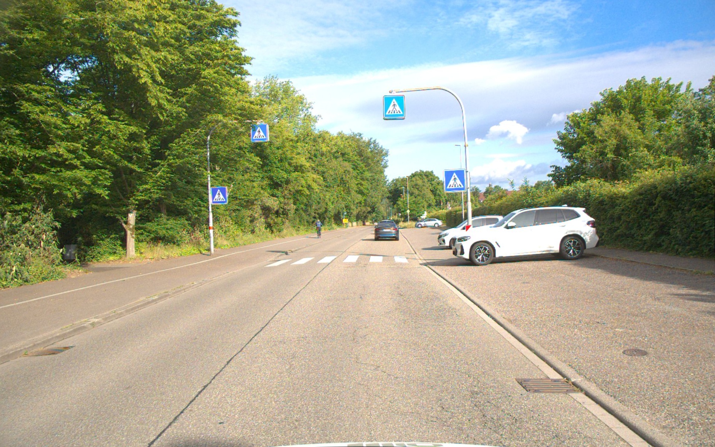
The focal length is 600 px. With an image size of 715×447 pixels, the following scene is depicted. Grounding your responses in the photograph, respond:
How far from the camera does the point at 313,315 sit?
33.3 ft

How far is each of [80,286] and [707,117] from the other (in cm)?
2486

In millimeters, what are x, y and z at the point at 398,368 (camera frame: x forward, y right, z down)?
(6585, 387, 1547)

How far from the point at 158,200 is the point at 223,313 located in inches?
800

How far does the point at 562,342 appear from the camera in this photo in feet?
25.0

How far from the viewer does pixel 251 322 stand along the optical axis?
9.84 metres

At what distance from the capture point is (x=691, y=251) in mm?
16644

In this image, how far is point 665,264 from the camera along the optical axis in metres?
15.6

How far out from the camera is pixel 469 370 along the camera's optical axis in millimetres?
6440

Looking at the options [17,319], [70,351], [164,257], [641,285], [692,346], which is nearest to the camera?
[692,346]

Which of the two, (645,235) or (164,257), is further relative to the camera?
(164,257)

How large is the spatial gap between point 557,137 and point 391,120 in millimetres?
25895

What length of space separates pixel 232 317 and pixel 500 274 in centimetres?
862

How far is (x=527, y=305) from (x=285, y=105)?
235ft

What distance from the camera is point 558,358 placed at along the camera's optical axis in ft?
22.5

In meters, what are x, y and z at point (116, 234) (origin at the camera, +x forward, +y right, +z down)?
(26.80, -11.01, 0.63)

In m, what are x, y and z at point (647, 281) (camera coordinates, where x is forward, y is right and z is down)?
(12.93, 6.11, 1.26)

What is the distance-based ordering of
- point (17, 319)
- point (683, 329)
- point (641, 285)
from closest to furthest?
point (683, 329), point (17, 319), point (641, 285)

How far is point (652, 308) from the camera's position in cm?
963

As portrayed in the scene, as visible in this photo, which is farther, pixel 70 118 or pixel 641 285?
pixel 70 118

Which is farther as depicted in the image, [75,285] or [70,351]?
[75,285]

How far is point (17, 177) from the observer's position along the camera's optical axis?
56.1ft

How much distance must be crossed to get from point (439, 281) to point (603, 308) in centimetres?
608
